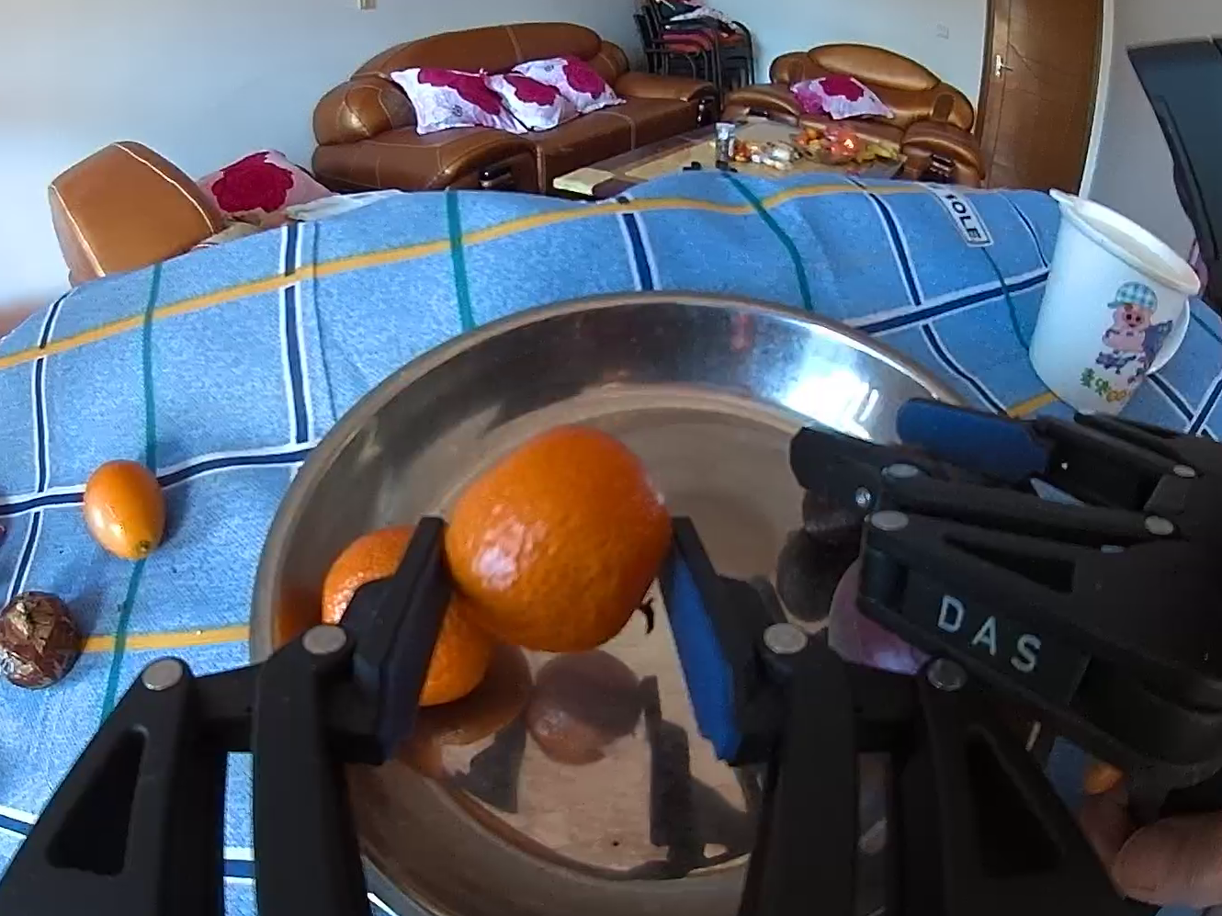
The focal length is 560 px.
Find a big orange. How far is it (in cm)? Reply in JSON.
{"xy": [561, 536], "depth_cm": 9.2}
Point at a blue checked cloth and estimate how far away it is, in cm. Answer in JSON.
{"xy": [209, 366], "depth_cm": 21.7}
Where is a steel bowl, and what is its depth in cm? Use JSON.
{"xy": [495, 847], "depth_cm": 10.0}
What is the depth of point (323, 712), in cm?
6.1
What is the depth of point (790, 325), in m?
0.208
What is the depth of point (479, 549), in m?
0.094
